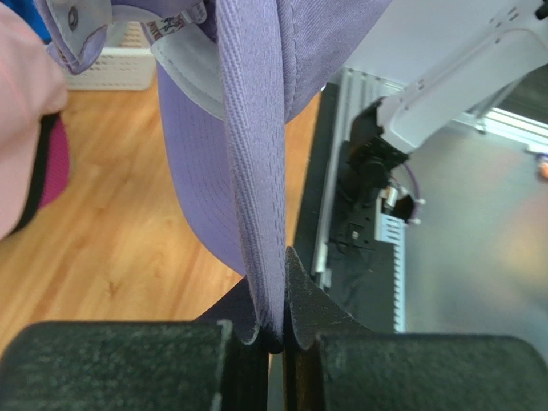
From where the picture was taken, the spot at (90,164) is about 0.526 m away.
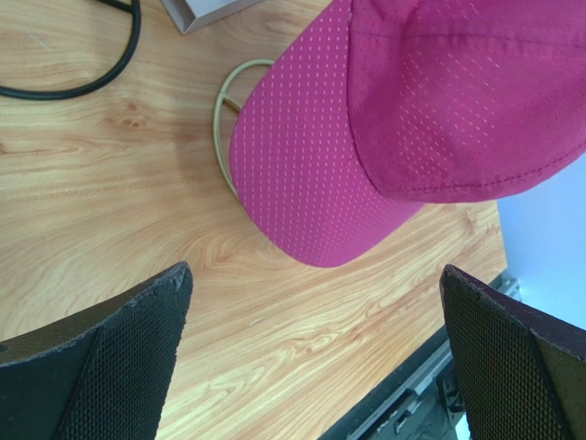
From where the picture was taken, the spot at (62,308) is about 0.231 m away.
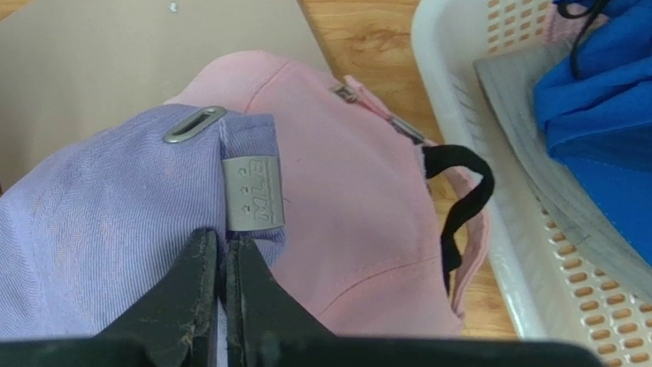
From where the picture was taken, the spot at (272,163) is about 0.153 m away.
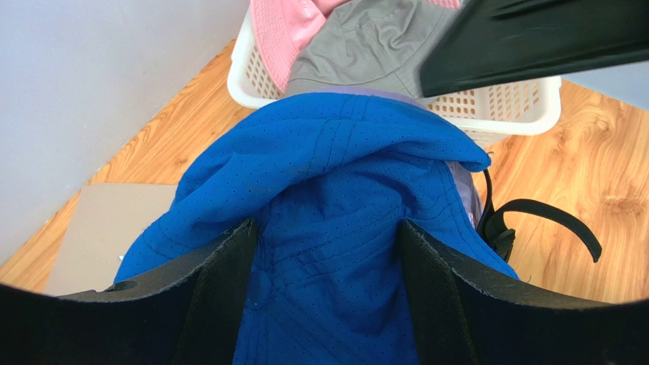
From where the picture was taken, the spot at (530,110) is about 0.350 m away.
